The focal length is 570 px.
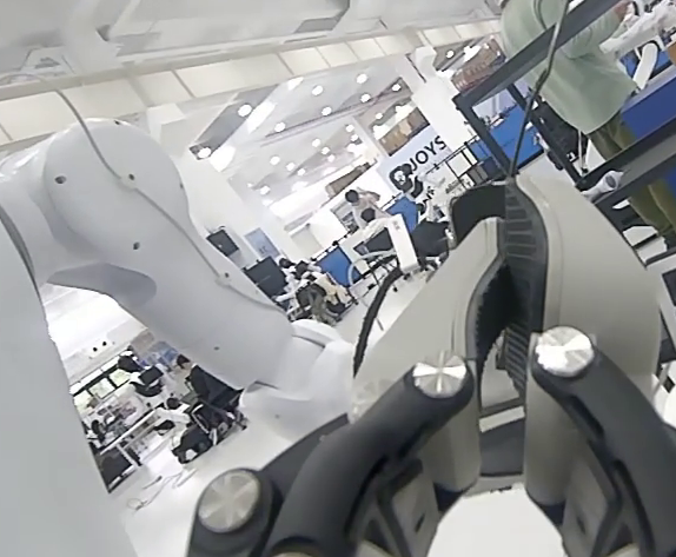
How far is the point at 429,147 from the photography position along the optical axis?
5566 mm

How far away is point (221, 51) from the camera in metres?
5.94

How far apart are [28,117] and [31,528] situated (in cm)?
513.5

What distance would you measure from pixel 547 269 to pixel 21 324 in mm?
342

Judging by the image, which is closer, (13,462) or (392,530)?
(392,530)

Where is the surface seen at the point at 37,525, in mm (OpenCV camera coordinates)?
(-158, 132, 353)

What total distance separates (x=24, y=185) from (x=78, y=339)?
5033 millimetres

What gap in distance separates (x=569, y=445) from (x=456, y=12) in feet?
22.90

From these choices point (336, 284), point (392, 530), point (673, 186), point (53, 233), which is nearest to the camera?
point (392, 530)

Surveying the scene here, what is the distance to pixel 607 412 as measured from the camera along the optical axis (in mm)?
71

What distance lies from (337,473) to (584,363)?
3.8 cm

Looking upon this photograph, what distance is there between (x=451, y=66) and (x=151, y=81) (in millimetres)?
3040

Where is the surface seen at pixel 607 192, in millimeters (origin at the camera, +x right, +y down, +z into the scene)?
(593, -183, 1135)

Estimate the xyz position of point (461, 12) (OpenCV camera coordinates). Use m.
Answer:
(1.428, -3.094, 6.175)

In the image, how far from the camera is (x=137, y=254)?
0.50 metres

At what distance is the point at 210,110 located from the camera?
6.11 metres

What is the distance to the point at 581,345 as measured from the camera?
0.08 meters

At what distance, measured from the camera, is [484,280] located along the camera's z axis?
108 millimetres

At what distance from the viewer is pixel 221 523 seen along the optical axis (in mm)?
75

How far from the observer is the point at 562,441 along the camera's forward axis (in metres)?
0.08

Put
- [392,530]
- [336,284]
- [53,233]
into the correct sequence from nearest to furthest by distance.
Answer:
[392,530] → [53,233] → [336,284]

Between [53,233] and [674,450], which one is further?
[53,233]

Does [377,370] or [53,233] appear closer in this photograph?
[377,370]
